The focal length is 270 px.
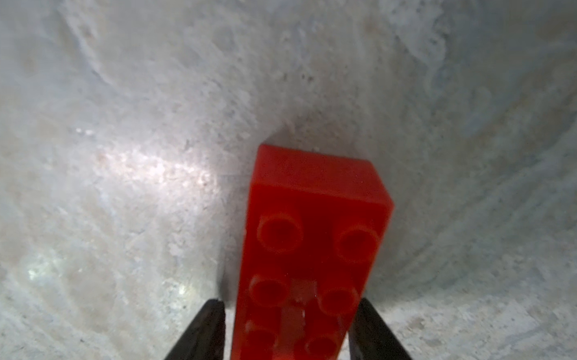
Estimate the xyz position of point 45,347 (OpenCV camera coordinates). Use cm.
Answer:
(-10.0, 6.4, 11.5)

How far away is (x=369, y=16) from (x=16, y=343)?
170mm

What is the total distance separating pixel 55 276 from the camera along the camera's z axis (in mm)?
94

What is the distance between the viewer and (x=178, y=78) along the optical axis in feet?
0.209

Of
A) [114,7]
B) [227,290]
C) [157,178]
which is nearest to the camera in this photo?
[114,7]

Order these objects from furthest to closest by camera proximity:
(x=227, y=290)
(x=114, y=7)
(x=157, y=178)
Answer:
(x=227, y=290) → (x=157, y=178) → (x=114, y=7)

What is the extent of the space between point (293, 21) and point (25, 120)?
72 mm

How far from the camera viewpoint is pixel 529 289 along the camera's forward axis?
10.0 cm

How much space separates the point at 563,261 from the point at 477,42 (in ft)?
0.257

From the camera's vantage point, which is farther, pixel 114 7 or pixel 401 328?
pixel 401 328

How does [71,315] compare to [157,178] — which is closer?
[157,178]

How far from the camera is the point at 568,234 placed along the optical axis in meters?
0.089

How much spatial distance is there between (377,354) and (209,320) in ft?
0.157

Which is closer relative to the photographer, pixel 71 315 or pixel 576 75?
pixel 576 75

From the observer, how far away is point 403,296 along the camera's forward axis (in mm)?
100

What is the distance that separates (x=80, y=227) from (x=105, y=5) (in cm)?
6.2

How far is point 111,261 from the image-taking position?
0.091 metres

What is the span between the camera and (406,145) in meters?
0.073

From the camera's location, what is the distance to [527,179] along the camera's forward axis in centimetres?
7.9

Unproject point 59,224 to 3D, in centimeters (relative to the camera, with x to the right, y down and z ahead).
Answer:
(-7.1, 1.2, 8.3)

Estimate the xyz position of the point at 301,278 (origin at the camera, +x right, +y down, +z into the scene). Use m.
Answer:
(0.003, 0.023, 0.073)

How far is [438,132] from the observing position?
7.2 centimetres
